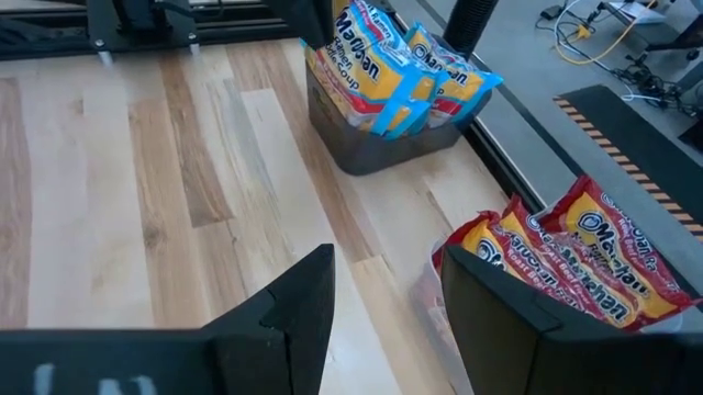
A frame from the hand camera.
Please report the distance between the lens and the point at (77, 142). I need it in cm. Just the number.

38.0

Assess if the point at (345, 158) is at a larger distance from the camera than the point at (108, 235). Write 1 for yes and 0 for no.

1

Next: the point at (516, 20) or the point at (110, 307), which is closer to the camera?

point at (110, 307)

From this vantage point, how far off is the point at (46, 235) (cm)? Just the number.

31.9

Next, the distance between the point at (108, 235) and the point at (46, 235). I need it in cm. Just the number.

5.0

